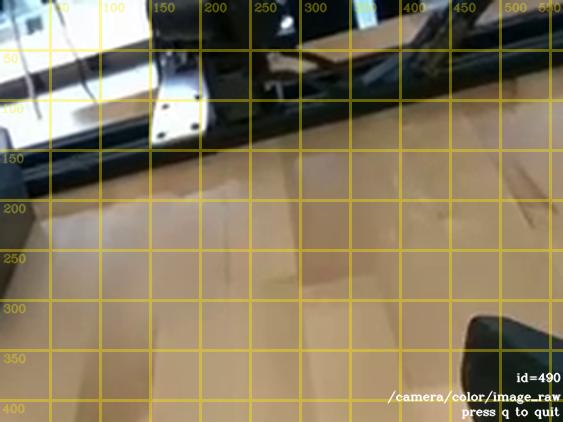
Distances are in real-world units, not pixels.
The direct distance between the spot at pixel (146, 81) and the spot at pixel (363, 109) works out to 24.6 cm.
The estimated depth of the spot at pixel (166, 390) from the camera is 47.7 cm.
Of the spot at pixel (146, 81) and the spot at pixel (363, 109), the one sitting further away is the spot at pixel (146, 81).
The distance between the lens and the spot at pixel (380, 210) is 57.9 cm.
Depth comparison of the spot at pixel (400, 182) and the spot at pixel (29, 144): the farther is the spot at pixel (29, 144).
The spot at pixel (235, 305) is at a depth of 52.9 cm.
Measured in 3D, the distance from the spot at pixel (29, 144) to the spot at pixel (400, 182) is 36.7 cm.
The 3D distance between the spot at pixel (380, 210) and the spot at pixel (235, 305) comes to 12.3 cm.
